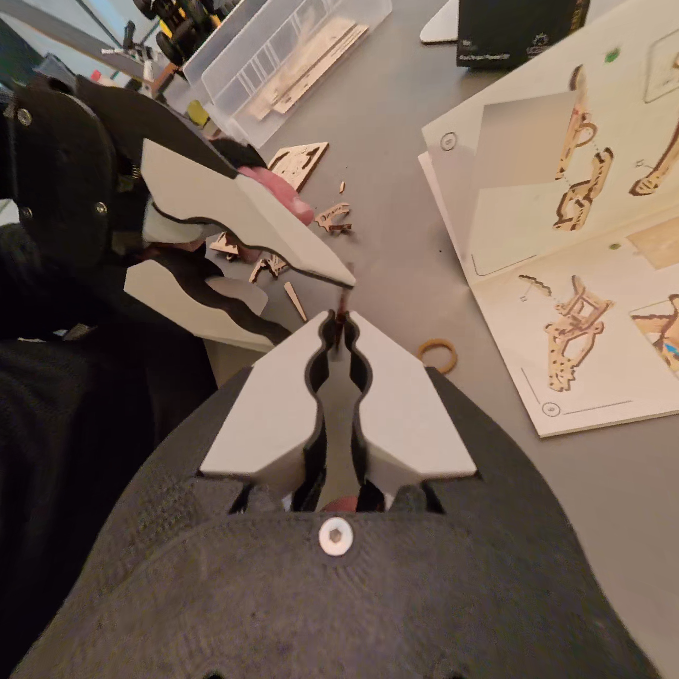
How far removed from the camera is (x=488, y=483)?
0.062 m

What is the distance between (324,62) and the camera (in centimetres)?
41.7

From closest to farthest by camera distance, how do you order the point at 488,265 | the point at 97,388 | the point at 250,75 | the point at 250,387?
the point at 250,387
the point at 488,265
the point at 97,388
the point at 250,75

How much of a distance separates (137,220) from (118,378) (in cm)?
19.0

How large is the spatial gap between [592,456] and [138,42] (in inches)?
215.06

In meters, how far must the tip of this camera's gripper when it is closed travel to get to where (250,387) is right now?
0.078

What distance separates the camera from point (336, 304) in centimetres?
22.0

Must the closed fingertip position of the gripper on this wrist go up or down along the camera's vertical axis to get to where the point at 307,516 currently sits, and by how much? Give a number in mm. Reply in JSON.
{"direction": "down", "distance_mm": 47}

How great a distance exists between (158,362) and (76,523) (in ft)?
0.490

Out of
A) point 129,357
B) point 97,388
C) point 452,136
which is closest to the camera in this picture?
point 452,136

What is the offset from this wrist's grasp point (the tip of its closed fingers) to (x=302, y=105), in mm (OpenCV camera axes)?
(-56, -332, 269)

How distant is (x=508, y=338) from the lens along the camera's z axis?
14.7 centimetres

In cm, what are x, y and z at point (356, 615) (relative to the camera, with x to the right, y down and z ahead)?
(0.2, 4.0, 4.1)

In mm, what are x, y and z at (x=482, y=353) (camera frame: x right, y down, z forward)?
(76, 7, 151)

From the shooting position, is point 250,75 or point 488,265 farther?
point 250,75

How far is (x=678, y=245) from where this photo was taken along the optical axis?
126 millimetres

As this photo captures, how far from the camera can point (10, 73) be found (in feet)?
7.344

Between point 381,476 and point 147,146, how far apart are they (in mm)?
150

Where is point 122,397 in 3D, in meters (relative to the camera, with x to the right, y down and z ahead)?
(-0.196, 0.052, 0.257)

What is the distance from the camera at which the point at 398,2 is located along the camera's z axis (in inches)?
15.91

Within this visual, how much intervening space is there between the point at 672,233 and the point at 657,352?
58mm

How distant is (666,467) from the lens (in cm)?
10.3

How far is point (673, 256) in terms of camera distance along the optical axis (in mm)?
126

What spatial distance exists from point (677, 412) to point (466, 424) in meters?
0.097

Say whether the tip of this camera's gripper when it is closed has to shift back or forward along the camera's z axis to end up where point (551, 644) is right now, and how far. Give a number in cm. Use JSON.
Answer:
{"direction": "back", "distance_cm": 11.4}

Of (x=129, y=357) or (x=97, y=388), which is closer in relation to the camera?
(x=97, y=388)
